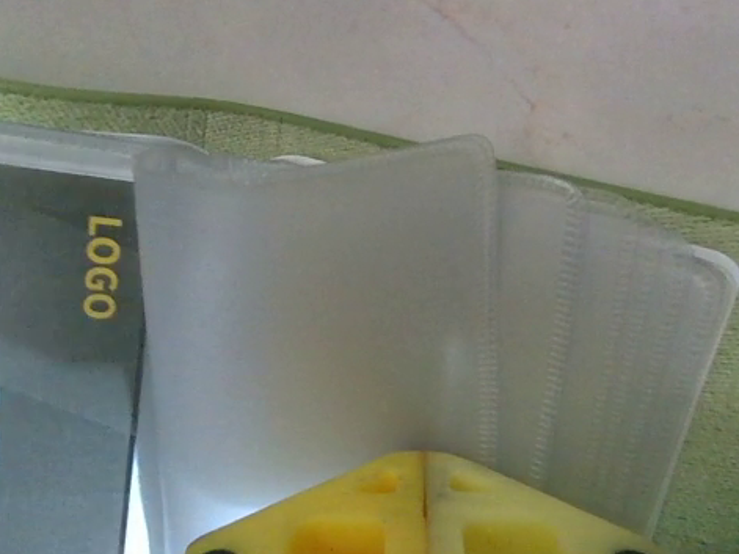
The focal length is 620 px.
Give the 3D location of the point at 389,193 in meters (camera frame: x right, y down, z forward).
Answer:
(0.003, -0.012, 0.086)

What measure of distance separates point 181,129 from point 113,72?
0.019 meters

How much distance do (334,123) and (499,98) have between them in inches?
0.98

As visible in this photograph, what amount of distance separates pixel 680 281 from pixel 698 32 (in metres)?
0.030

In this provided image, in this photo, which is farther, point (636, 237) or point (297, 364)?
point (297, 364)

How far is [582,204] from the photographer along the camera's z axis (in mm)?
78

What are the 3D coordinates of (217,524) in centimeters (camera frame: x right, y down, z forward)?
(-2.6, 4.3, 10.9)

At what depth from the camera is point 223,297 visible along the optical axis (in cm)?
9.8

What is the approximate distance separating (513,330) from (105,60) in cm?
8.2

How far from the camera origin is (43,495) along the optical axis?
110 millimetres

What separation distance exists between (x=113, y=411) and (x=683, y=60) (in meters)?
0.101

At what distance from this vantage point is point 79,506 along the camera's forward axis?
0.111 metres

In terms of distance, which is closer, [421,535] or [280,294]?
[421,535]

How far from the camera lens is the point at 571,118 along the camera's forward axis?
0.251 feet

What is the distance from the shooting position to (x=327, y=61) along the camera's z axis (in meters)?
0.089

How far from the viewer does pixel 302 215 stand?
0.092 metres

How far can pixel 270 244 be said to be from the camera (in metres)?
0.094

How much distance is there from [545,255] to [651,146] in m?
0.019

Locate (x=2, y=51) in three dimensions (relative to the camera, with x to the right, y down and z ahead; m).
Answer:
(-0.068, -0.042, 0.117)

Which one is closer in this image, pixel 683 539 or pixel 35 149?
pixel 683 539

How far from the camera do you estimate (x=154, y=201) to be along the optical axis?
10.1 cm
